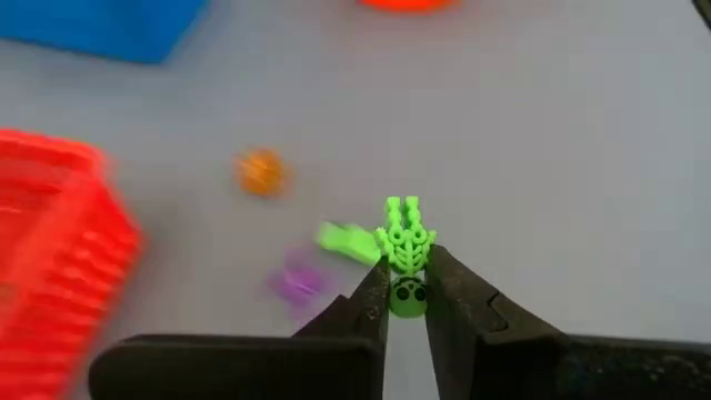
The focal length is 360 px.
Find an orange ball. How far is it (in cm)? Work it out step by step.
Location: (260, 168)
Endpoints: (261, 149), (261, 195)
Span in the image = 195 − 149 = 46 px
Real span ≈ 2.4 cm
Depth = focal length × real span ÷ span in the image = 360 × 2.4 ÷ 46 = 18.8 cm
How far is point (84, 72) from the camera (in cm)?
22.9
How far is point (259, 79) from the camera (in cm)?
22.5
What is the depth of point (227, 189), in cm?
18.9
